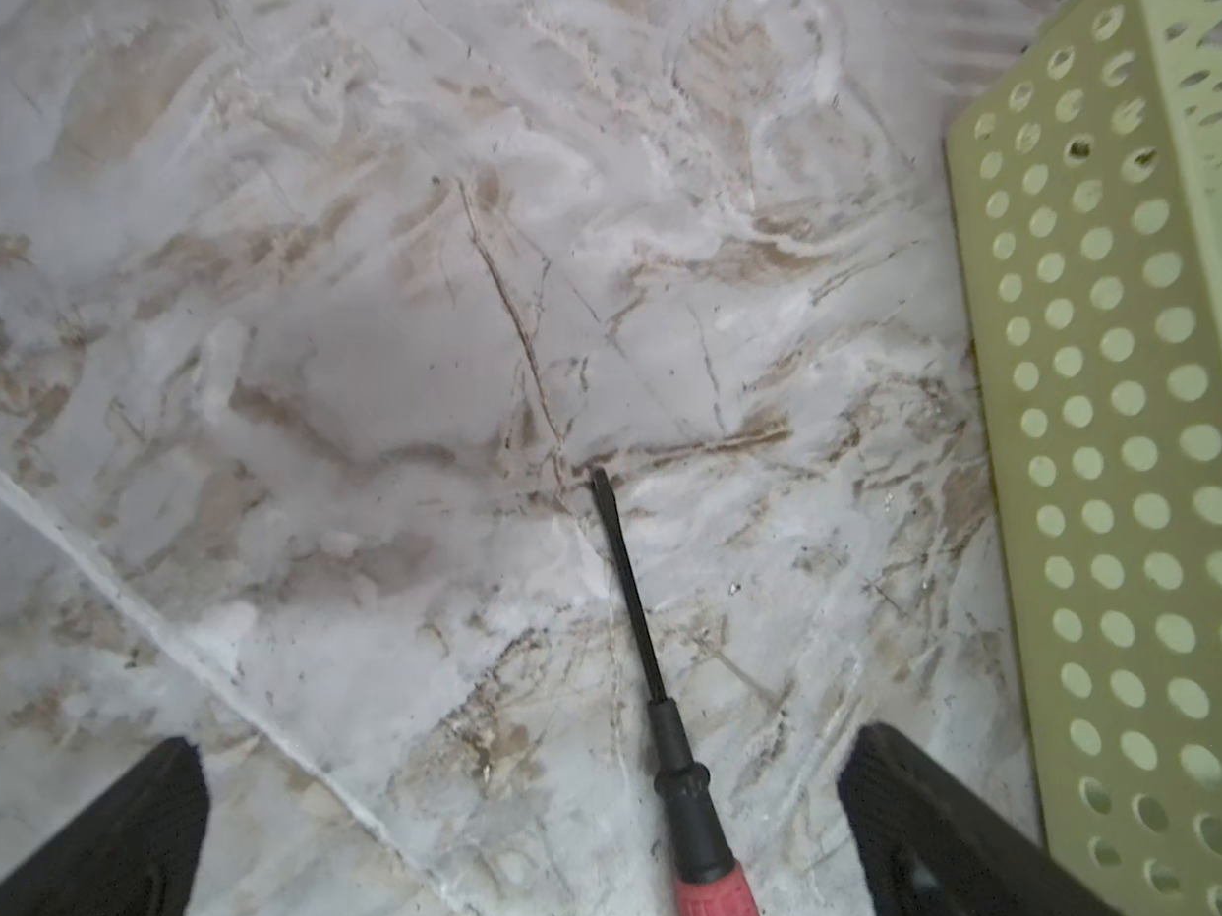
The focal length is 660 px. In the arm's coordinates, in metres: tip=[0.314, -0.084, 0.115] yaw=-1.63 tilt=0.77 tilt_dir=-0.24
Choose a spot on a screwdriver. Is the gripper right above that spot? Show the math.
Screwdriver: at (709, 881)
Spot straight below the gripper: (466, 671)
Gap right in the image ≈ 0.064 m
Gap up in the image ≈ -0.048 m
Image right, in the arm's axes = (cos(yaw), sin(yaw)) = (cos(-1.63), sin(-1.63)) = (-0.059, -0.998)
Image up, in the arm's axes = (-sin(yaw), cos(yaw)) = (0.998, -0.059)
Move = gap right × image right + gap up × image up = 0.064 × (-0.059, -0.998) + (-0.048) × (0.998, -0.059) = (-0.052, -0.061) m
New position = tip + move = (0.314, -0.084) + (-0.052, -0.061) = (0.262, -0.145) m
Length of the move = √((-0.052)² + (-0.061)²) = 0.080 m
Lined up (within 0.02 m)? 0.080 ≥ 0.02, so no
